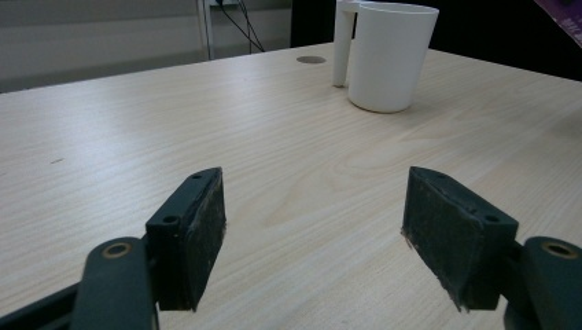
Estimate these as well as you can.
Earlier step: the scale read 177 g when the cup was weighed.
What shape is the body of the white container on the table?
It is a round cup shape that narrows towards the bottom.

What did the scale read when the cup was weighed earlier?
The scale read 177 g.

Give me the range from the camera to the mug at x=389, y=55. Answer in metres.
0.276

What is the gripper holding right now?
The gripper isn't holding anything.

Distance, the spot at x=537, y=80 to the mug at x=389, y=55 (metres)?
0.291

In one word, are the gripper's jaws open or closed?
Open

